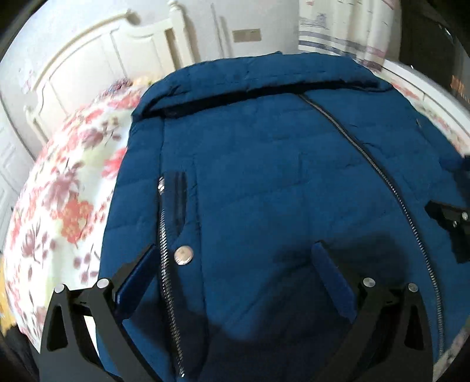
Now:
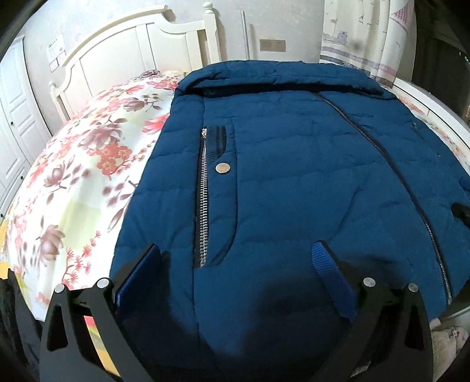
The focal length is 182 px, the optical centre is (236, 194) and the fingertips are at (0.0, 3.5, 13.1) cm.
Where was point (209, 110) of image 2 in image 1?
[169, 143]
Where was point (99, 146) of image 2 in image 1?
[60, 206]
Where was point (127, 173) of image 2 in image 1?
[91, 239]
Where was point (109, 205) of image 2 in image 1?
[82, 282]
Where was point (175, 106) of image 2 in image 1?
[132, 139]
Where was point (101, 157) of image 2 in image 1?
[63, 221]
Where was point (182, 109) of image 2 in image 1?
[139, 144]
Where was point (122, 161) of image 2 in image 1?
[85, 221]
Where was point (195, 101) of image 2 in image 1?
[153, 128]
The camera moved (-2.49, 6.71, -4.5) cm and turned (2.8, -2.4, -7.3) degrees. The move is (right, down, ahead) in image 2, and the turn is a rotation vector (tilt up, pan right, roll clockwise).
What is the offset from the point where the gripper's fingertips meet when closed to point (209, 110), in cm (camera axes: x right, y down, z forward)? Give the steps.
In image 1: (169, 143)
Lens distortion: too large to triangulate
Depth ≈ 25.2 cm
Right of the camera ≈ -4.0 cm
Down from the camera ≈ -12.7 cm
From the fingertips = (right, down, depth) - fingertips = (-4.0, -12.7, 25.2) - (0.0, 3.5, 13.1) = (-4.0, -16.2, 12.1) cm
Between the fingers? no
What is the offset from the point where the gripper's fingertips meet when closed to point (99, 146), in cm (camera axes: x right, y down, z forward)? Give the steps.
In image 1: (60, 206)
Lens distortion: too large to triangulate
Depth ≈ 21.6 cm
Right of the camera ≈ -21.3 cm
Down from the camera ≈ -7.4 cm
From the fingertips = (right, down, depth) - fingertips = (-21.3, -7.4, 21.6) - (0.0, 3.5, 13.1) = (-21.3, -10.9, 8.5) cm
Between the fingers? no
